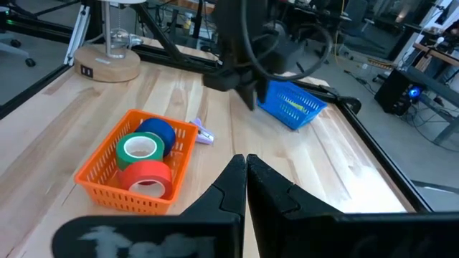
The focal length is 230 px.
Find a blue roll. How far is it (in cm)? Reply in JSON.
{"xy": [158, 132], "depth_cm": 34.2}
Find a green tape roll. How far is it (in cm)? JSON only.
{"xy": [140, 149], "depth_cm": 31.8}
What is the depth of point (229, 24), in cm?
27.4
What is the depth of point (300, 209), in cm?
6.1
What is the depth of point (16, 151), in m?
0.319
